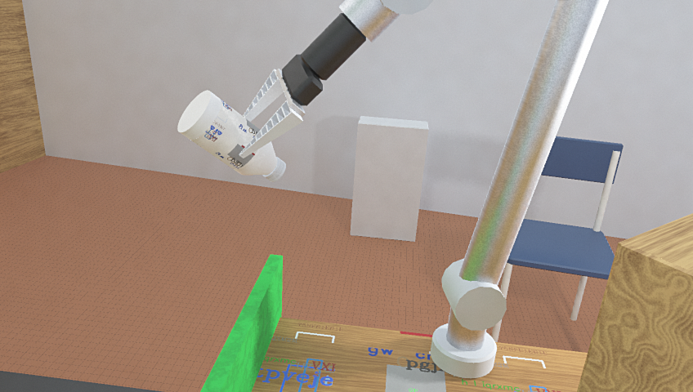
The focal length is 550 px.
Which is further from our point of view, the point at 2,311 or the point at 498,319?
the point at 2,311

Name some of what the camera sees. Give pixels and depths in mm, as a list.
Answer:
- bottle [228,136]: 621 mm

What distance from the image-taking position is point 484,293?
72.6 cm

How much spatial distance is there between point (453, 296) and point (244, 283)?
2.03m

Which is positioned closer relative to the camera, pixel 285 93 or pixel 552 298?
pixel 285 93

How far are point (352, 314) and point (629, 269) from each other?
83.21 inches

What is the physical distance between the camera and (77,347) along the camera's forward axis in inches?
84.55

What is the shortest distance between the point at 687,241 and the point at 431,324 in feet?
6.78

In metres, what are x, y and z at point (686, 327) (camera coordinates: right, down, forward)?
(0.247, 0.095, 0.397)

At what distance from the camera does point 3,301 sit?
2.40 m

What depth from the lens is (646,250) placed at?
42.3 centimetres

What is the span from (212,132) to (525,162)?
14.84 inches

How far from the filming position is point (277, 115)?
2.002 feet

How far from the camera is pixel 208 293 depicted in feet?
8.39

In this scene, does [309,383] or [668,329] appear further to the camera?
[309,383]

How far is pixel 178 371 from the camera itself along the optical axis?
6.752ft

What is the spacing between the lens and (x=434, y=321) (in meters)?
2.46

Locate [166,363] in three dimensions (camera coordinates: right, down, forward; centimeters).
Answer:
(-69.1, 64.4, 209.2)
